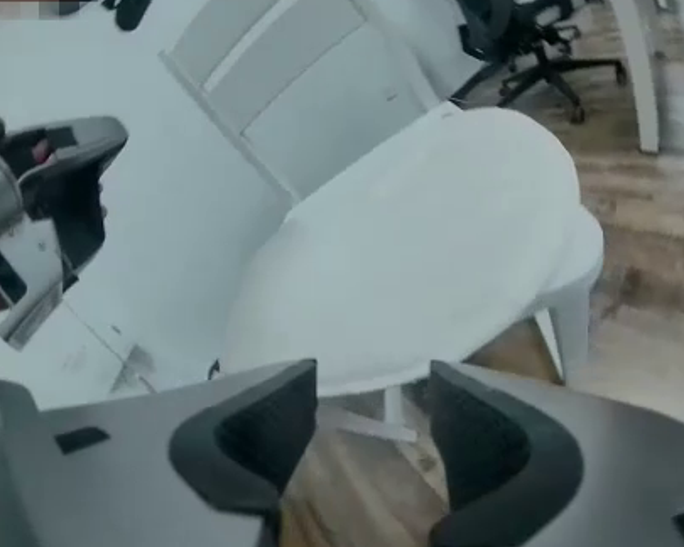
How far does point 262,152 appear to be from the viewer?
104.5 cm

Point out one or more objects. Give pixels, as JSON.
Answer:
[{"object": "cushion", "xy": [409, 243]}]

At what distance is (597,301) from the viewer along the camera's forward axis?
35.3cm

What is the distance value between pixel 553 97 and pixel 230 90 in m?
1.257

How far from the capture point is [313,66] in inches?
38.53

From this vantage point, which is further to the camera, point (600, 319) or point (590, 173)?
point (590, 173)

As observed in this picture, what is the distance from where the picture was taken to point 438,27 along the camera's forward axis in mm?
1096

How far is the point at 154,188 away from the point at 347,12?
3.340 ft

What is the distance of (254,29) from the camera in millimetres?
819

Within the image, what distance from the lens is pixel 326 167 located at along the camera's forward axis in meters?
1.174

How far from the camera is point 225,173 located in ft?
3.330

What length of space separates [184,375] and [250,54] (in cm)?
140.2

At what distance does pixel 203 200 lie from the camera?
1017 mm

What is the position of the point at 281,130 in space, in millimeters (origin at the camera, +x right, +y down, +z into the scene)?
(-288, -636, 1040)

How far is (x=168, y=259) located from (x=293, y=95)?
0.919 metres

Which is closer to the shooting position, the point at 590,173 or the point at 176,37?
the point at 590,173

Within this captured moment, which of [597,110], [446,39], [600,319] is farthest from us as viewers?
[446,39]

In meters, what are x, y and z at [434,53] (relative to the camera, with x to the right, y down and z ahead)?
(0.542, -1.347, 1.156)
